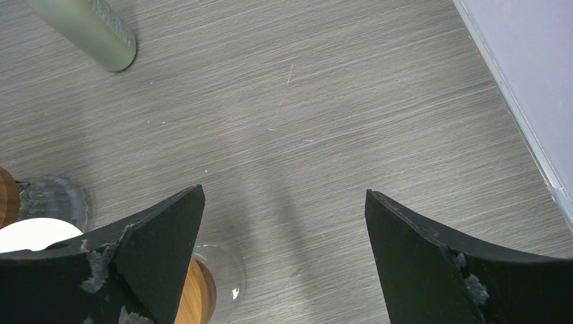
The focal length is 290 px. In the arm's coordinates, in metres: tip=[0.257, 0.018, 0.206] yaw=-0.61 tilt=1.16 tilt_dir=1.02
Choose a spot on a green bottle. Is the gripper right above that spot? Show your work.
Green bottle: pixel (88, 30)
Spot straight below the gripper: (306, 223)
Gap right in the image ≈ -0.243 m
Gap up in the image ≈ 0.211 m
Image right, in the arm's axes = (cos(yaw), sin(yaw)) = (cos(-0.61), sin(-0.61)) = (0.820, -0.573)
Image up, in the arm's axes = (-sin(yaw), cos(yaw)) = (0.573, 0.820)
Move = gap right × image right + gap up × image up = -0.243 × (0.820, -0.573) + 0.211 × (0.573, 0.820) = (-0.078, 0.312) m
New position = tip + move = (0.257, 0.018) + (-0.078, 0.312) = (0.179, 0.330) m
Distance to move = √((-0.078)² + 0.312²) = 0.322 m
Lined up (within 0.02 m)? 0.322 ≥ 0.02, so no
